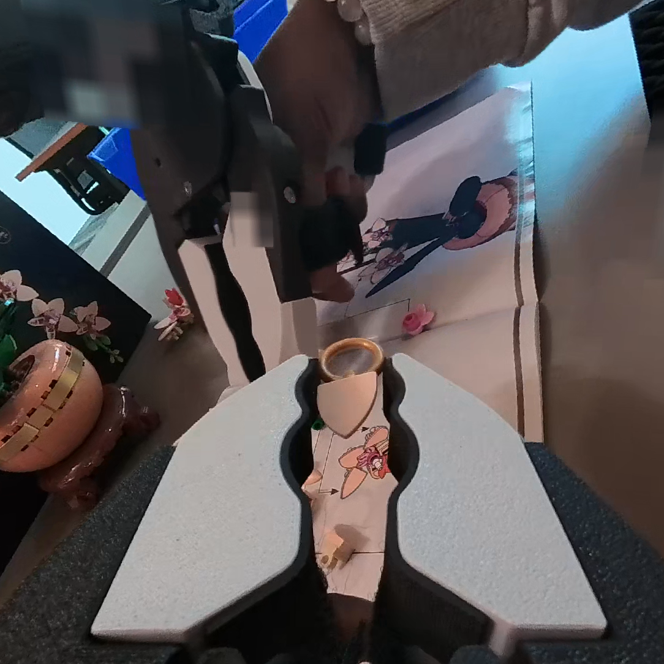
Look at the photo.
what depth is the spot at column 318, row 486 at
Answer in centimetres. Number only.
20

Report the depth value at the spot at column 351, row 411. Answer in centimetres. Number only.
12

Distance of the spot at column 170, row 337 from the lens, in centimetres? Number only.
37

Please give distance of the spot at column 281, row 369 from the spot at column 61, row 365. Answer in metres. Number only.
0.21

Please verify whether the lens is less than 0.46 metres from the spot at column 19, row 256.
Yes.

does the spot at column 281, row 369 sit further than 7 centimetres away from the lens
Yes.

